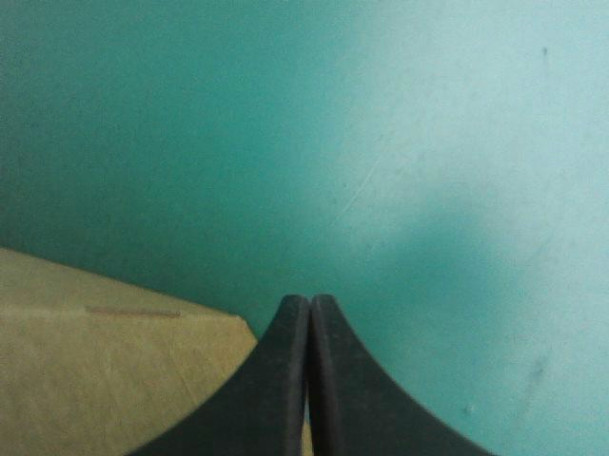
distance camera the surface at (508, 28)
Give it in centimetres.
about 21.7 centimetres
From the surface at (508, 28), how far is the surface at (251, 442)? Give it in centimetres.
about 21.6 centimetres
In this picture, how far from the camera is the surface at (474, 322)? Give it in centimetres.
about 22.0 centimetres
